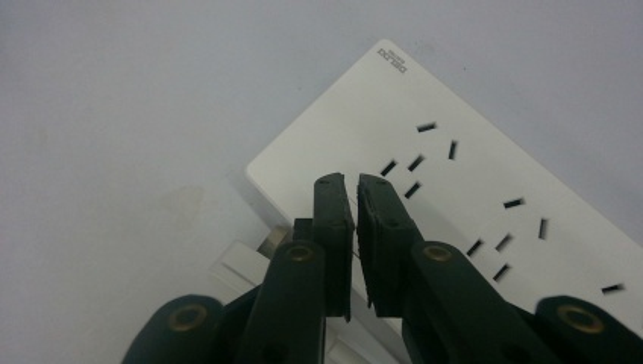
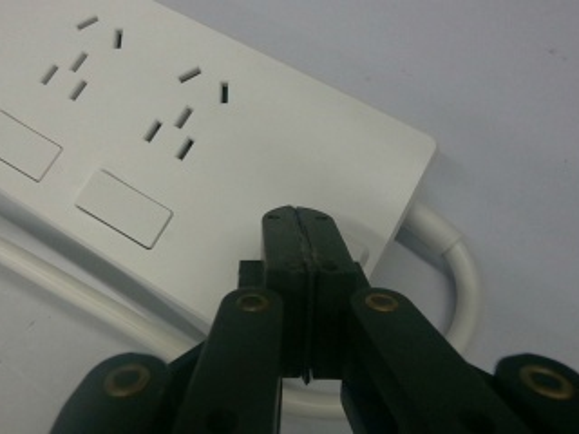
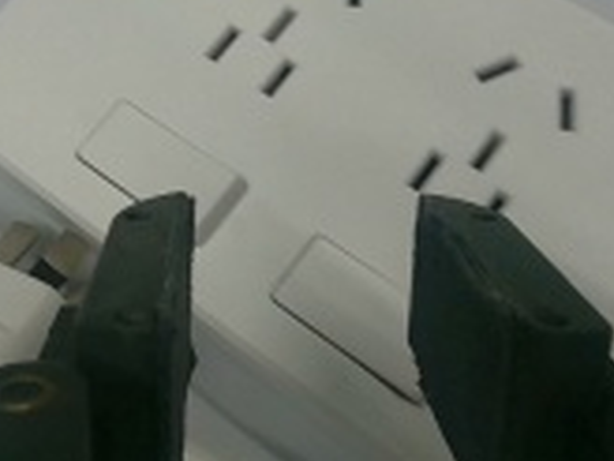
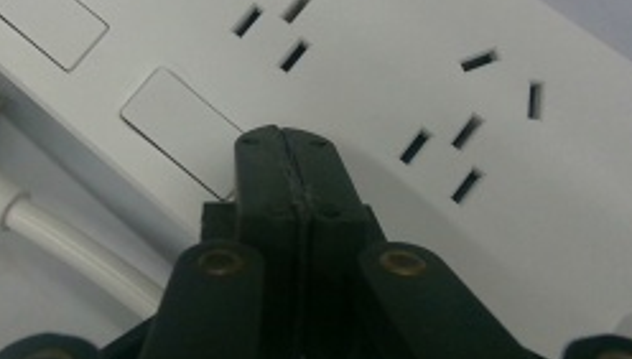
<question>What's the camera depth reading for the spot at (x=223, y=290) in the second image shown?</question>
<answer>about 115 mm</answer>
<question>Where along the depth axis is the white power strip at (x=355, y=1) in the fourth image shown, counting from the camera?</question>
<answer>about 120 mm</answer>
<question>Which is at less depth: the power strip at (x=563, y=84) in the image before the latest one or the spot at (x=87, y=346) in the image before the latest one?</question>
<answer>the spot at (x=87, y=346) in the image before the latest one</answer>
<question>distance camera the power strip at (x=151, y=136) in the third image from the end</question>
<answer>about 126 mm</answer>
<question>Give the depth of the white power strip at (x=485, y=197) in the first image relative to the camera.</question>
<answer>about 126 mm</answer>
